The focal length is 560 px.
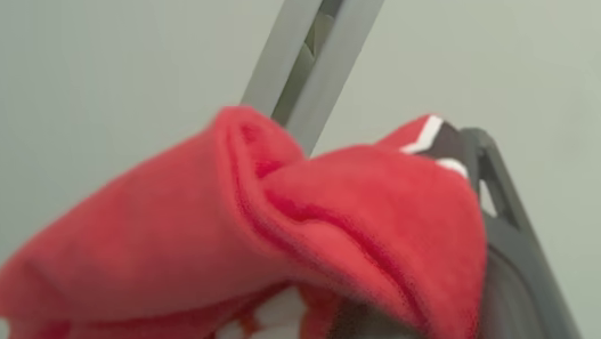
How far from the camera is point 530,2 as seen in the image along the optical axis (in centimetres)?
56.7

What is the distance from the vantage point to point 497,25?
57.4 cm

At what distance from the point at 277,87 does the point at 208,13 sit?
99mm

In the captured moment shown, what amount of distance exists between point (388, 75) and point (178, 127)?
215 millimetres

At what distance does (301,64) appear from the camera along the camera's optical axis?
22.94 inches

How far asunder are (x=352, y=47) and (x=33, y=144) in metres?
0.307

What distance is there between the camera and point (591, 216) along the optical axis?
0.694 meters

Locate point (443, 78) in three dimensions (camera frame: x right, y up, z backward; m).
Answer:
(0.155, 0.098, -0.594)

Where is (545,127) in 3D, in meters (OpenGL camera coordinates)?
(0.293, 0.047, -0.633)

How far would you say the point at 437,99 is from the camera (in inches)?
23.77

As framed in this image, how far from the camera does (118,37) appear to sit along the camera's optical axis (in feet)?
1.778

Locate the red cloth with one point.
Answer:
(242,257)

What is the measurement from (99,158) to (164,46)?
0.124 metres

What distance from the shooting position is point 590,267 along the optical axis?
72.9 cm

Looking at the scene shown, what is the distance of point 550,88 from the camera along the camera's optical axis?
613mm
